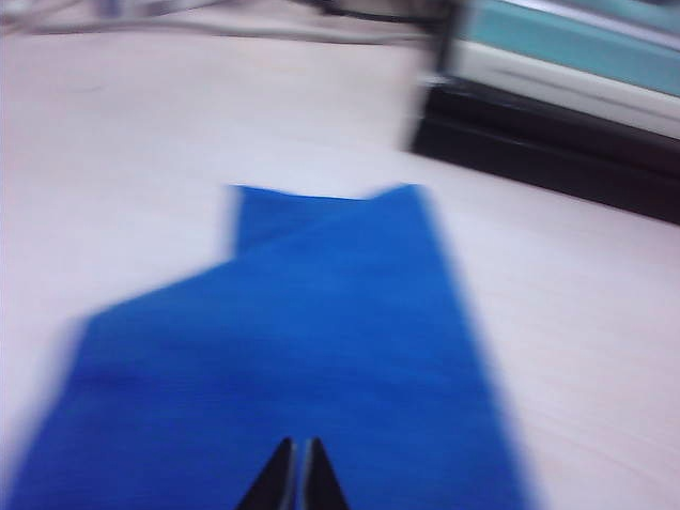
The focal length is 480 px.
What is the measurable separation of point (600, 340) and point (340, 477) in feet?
0.536

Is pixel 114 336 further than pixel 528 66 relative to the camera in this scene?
No

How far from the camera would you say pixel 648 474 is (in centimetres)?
20.3

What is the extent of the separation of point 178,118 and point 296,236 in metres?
0.146

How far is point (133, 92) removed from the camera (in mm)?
347

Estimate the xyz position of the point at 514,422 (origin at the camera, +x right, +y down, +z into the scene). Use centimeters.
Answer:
(7.5, 7.2, 20.9)

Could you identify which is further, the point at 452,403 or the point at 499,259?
the point at 499,259

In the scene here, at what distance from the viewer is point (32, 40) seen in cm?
37.6

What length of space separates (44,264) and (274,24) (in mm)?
353

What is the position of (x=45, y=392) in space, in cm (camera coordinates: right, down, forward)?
(-10.9, 5.1, 18.3)

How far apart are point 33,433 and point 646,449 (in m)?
0.245

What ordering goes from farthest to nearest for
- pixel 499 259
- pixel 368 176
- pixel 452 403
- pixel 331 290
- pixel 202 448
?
pixel 368 176 > pixel 499 259 > pixel 331 290 > pixel 452 403 > pixel 202 448

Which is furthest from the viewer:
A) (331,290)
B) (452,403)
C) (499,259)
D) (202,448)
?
(499,259)

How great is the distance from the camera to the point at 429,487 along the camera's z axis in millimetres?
173

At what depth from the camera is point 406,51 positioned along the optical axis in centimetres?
49.7

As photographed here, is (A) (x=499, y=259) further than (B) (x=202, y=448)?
Yes

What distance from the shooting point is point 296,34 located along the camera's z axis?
0.475 m

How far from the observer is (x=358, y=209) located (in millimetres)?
275

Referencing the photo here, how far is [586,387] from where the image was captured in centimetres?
23.0

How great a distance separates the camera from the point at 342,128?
0.365 metres

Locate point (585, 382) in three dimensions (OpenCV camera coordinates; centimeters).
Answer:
(11.7, 6.1, 23.2)

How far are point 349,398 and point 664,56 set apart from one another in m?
0.323

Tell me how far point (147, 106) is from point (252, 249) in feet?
0.532
